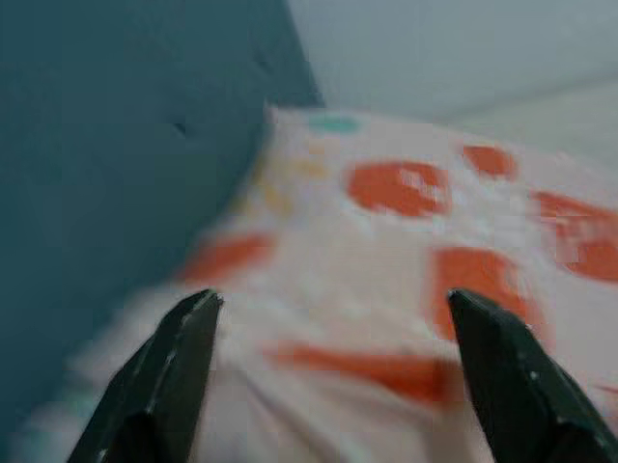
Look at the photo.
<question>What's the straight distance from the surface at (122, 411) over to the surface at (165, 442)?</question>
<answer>0.4 inches</answer>
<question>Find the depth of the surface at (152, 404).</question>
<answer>2.7 inches</answer>
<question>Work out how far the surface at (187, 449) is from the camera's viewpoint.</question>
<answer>3.4 inches</answer>
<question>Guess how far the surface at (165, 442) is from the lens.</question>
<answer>2.8 inches</answer>
